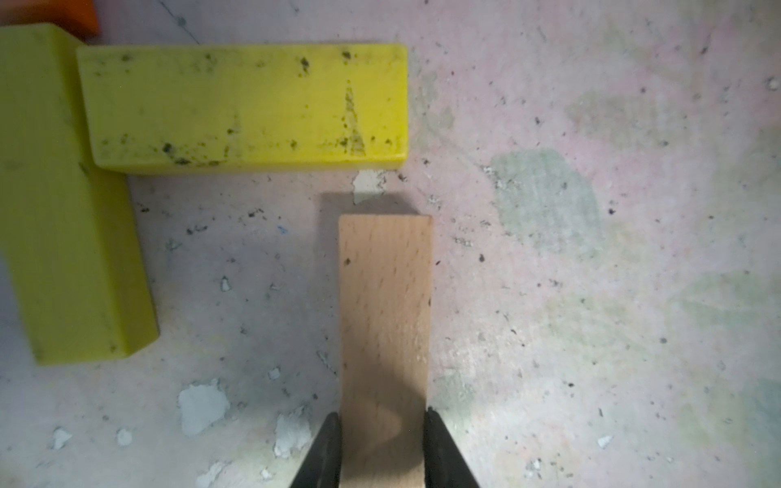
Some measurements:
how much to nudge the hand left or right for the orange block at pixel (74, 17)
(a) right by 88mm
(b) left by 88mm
(b)
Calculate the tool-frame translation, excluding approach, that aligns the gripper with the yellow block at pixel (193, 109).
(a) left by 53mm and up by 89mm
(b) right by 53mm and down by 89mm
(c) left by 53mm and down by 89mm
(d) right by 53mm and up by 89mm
(a)
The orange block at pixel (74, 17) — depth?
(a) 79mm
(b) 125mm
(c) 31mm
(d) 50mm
(a)
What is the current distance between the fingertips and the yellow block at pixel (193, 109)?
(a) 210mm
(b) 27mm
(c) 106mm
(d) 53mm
(c)
